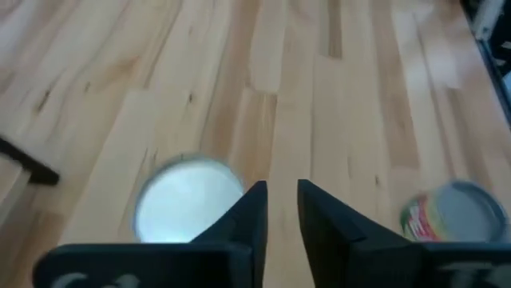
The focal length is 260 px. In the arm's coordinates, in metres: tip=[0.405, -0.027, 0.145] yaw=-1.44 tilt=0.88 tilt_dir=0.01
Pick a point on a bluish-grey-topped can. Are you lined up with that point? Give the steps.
Bluish-grey-topped can: at (453, 214)
Going straight down, the gripper lands at: (247, 247)
Error right in the image ~ 0.174 m
Error up in the image ~ 0.020 m
Image right, in the arm's axes = (cos(yaw), sin(yaw)) = (cos(-1.44), sin(-1.44)) = (0.130, -0.991)
Image up, in the arm's axes = (-sin(yaw), cos(yaw)) = (0.991, 0.130)
Move = error right * image right + error up * image up = 0.174 * (0.130, -0.991) + 0.020 * (0.991, 0.130) = (0.042, -0.170) m
Target = tip + move = (0.405, -0.027) + (0.042, -0.170) = (0.447, -0.197) m
Distance to move = sqrt(0.042**2 + (-0.170)**2) = 0.175 m
Lined up (within 0.02 m)? 0.175 >= 0.02, so no
